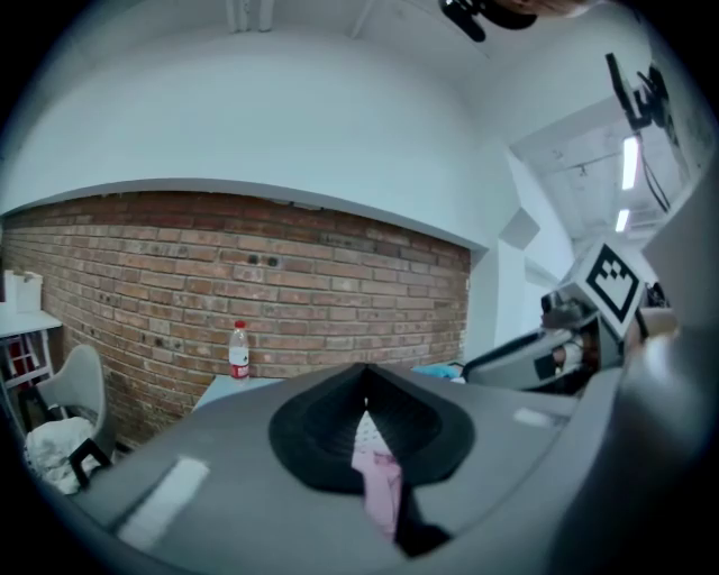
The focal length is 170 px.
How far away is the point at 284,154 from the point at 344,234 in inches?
14.52

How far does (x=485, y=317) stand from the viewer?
0.836 meters

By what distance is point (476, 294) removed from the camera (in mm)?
908

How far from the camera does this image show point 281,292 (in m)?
0.584

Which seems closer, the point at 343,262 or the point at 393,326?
the point at 343,262

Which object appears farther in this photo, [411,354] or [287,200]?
[411,354]

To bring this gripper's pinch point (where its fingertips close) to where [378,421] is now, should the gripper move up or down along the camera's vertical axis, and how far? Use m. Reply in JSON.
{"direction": "down", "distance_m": 0.029}

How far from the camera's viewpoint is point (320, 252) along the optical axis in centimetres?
64.2

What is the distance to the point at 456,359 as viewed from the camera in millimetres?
902

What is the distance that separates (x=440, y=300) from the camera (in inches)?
33.91

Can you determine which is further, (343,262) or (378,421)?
(343,262)

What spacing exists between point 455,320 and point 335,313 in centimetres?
70.3

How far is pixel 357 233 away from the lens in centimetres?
69.9

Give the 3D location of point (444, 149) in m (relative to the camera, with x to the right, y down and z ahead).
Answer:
(0.454, -0.731, 0.746)

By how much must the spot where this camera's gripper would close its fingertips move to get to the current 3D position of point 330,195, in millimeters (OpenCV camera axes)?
(-112, -338, 413)

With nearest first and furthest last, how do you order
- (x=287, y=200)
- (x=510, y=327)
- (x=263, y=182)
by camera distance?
1. (x=263, y=182)
2. (x=287, y=200)
3. (x=510, y=327)

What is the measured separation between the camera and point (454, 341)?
0.899 meters

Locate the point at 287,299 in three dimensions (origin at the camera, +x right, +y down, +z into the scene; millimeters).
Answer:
(-276, 65, 591)

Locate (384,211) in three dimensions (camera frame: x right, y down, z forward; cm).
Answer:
(8.4, -26.2, 60.6)

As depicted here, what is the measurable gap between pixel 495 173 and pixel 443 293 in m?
0.821

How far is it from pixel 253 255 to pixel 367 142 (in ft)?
2.074

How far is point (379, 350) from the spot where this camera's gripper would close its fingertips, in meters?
0.664

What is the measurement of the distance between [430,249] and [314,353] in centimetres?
74.1

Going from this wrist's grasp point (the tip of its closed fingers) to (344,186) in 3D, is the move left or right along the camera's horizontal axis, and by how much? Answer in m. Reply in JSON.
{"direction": "left", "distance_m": 0.070}

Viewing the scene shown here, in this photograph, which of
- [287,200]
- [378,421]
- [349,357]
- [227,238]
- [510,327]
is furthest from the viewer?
[510,327]

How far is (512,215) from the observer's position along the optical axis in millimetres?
701

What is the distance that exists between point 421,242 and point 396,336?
0.483 metres
